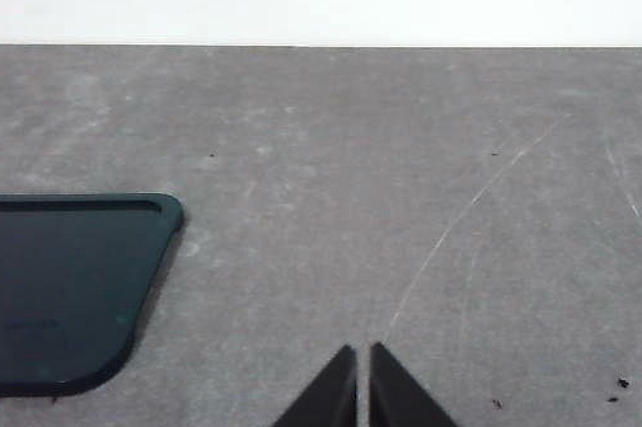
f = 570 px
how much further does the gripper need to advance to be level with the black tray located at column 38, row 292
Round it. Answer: 17 cm.
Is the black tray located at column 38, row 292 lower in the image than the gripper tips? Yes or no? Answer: No.
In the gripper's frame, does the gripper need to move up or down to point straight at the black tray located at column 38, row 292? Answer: Down.
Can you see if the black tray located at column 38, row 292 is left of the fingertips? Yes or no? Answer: Yes.
